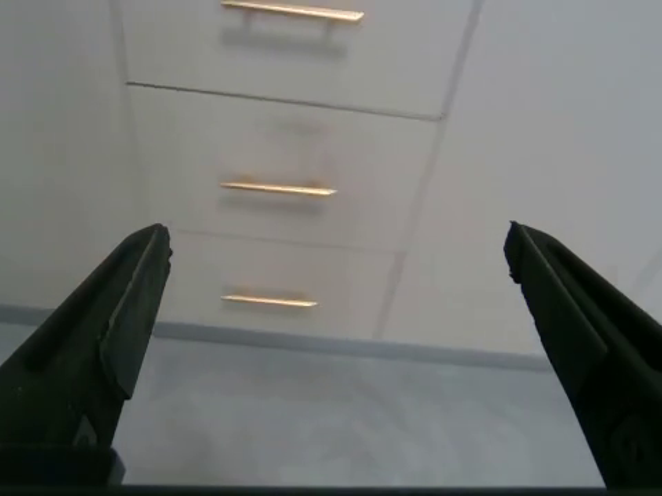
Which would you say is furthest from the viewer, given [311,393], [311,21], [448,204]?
[311,393]

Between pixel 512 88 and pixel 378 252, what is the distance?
300 millimetres

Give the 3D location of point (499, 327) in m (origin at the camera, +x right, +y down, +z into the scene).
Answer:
(0.314, 0.149, 0.857)

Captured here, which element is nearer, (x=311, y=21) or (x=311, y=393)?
(x=311, y=21)

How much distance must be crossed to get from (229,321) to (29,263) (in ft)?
1.193

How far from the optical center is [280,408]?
2.786ft

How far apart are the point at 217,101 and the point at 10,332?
74.4 cm

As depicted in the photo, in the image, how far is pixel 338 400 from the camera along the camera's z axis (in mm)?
877

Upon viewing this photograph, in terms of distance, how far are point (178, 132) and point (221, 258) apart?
0.733 feet

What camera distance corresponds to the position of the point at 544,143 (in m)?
0.608

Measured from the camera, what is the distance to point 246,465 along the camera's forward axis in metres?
0.769

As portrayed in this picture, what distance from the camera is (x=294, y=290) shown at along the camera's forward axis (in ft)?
2.552

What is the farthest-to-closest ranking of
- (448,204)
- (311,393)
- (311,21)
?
1. (311,393)
2. (448,204)
3. (311,21)

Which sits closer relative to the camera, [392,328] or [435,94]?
[435,94]

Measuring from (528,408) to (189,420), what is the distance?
0.667 meters

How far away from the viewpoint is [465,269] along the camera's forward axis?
2.475 feet

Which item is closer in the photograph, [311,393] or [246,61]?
[246,61]

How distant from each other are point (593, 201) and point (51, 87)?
75.6cm

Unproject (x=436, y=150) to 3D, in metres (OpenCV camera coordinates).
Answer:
(0.141, -0.131, 0.612)

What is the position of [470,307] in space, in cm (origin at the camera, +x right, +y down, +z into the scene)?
(24.8, 10.8, 81.7)

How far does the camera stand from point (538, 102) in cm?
57.2

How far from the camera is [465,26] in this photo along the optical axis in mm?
513

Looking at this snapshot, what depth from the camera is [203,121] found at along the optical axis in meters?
0.577
